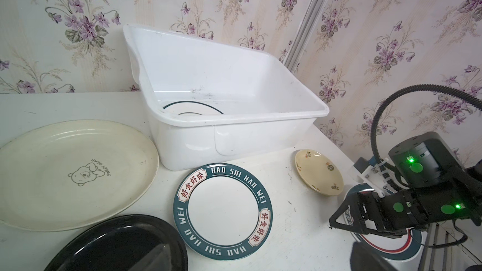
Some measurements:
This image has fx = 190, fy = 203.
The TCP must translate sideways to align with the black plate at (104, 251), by 20.2 centimeters left.
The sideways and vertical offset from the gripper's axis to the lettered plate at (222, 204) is 7.2 centimeters left and 16.1 centimeters down.
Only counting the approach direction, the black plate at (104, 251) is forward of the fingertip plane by 10.0 centimeters.
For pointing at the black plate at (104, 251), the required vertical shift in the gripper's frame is down.
